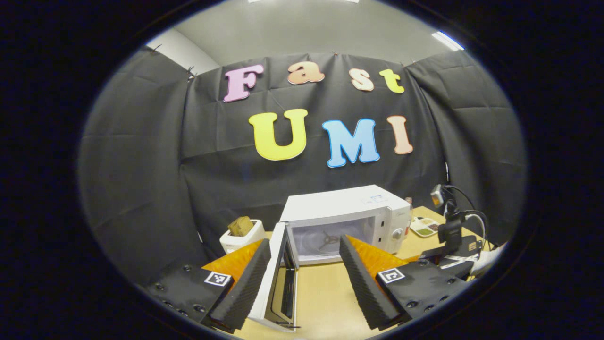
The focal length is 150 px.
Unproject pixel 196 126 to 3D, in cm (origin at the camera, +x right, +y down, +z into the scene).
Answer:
(-67.5, -33.9, 75.0)

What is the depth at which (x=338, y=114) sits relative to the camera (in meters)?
0.885

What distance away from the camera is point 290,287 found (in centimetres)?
36.5

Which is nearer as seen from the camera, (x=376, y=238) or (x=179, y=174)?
(x=376, y=238)

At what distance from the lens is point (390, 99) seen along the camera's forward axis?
2.918ft

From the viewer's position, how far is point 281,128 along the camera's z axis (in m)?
0.866

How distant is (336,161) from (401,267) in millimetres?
859

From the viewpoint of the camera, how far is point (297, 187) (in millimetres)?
861

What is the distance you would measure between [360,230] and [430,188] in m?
0.862

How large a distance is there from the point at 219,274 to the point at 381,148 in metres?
1.064

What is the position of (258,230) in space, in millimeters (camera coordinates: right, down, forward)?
(-189, 281, 591)

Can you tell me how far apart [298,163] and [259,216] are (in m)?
0.420

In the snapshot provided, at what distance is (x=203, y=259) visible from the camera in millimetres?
688

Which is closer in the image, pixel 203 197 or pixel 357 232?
pixel 357 232

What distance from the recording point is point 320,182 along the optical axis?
883 mm

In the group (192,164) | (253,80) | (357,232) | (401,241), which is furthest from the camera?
(253,80)

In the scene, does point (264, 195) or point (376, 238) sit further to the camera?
point (264, 195)

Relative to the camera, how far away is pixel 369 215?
435mm

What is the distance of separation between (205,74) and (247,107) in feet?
2.049

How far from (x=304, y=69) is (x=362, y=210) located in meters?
1.098

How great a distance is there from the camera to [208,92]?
787 mm

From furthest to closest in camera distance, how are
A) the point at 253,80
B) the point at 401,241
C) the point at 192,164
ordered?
the point at 253,80 → the point at 192,164 → the point at 401,241

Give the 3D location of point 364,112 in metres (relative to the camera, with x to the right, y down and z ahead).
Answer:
(0.429, -0.473, 0.893)
